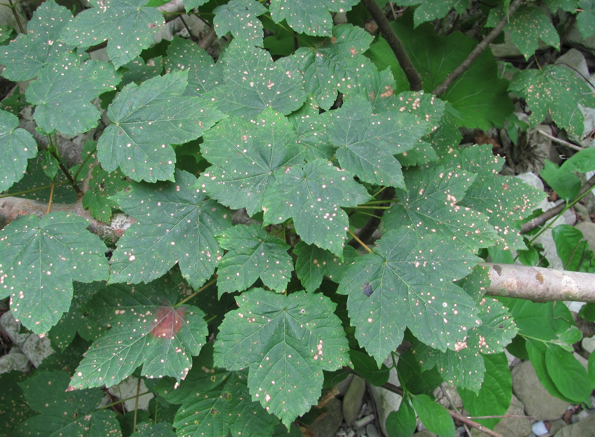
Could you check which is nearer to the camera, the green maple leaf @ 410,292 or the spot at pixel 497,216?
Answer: The green maple leaf @ 410,292.
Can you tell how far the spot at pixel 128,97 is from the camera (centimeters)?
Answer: Approximately 51.2 centimeters.
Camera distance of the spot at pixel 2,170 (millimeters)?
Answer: Approximately 483 millimeters.
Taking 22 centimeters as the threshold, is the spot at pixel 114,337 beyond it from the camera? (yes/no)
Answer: Yes.
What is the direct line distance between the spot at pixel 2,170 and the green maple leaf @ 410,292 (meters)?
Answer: Approximately 0.393 meters.
